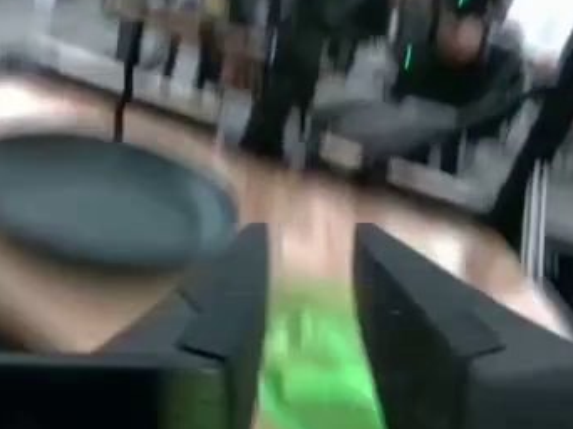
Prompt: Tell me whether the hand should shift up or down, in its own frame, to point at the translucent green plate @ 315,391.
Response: Down

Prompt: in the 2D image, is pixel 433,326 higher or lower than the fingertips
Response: Lower

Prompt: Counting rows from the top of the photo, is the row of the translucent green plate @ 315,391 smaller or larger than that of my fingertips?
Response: Larger

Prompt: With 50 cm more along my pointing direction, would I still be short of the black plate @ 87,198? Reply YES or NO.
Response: NO

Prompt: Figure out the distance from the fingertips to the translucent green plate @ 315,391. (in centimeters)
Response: Approx. 21.9 cm

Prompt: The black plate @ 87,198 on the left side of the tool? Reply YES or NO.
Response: YES

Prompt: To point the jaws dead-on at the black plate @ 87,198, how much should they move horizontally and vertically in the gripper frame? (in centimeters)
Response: Left 14.8 cm, down 11.6 cm

